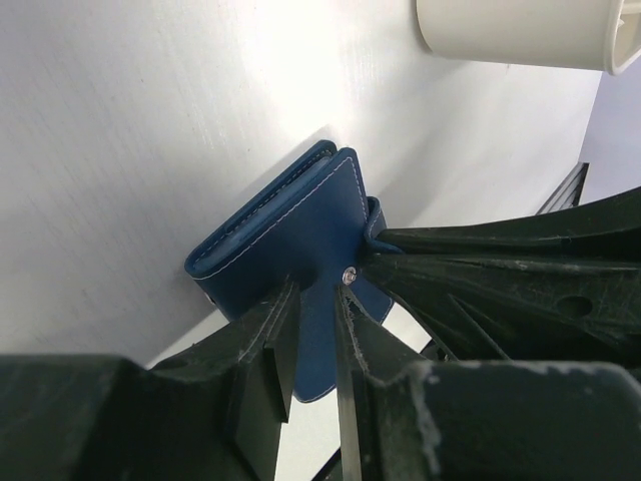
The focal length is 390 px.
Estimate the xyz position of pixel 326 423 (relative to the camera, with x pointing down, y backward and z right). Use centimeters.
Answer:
(11.5, -24.3, 0.2)

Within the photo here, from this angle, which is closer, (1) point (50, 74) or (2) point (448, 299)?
(1) point (50, 74)

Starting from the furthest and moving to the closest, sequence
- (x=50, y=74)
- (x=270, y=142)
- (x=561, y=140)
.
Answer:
(x=561, y=140), (x=270, y=142), (x=50, y=74)

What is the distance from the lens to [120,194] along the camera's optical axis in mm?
106

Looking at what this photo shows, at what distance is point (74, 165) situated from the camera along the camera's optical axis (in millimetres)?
96

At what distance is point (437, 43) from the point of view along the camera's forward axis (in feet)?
0.551

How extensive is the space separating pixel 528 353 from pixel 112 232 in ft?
0.473

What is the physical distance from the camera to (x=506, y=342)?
0.476 ft

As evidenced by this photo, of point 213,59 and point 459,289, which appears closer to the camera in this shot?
point 213,59

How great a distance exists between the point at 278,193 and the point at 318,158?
0.076ft

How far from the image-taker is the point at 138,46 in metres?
0.098

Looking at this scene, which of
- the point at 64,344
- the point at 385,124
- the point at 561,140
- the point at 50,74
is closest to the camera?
the point at 50,74

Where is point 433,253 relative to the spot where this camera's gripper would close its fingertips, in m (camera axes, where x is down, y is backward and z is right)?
(-0.011, -0.017, 0.052)

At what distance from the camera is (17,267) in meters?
0.094

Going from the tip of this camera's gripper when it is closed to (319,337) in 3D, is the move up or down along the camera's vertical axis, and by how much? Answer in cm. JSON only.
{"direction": "down", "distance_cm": 2.8}

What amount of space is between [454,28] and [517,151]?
0.211 meters

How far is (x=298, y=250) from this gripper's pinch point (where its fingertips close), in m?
0.014

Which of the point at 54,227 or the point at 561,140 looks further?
the point at 561,140

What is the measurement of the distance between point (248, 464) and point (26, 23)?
10.1 centimetres

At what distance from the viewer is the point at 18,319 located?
0.098m

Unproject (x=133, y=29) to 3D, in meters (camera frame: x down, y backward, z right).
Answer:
(-0.053, -0.096, -0.047)

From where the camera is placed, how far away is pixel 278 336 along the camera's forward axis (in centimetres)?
10.0

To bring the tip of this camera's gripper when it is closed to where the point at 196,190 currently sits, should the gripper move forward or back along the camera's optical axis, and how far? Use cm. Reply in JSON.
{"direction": "back", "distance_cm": 2.6}

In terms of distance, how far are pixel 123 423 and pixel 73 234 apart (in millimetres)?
84

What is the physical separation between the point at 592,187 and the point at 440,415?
68.5 centimetres

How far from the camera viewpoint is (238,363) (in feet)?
0.232

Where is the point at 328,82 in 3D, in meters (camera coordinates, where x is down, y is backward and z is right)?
(-0.061, -0.148, 0.002)
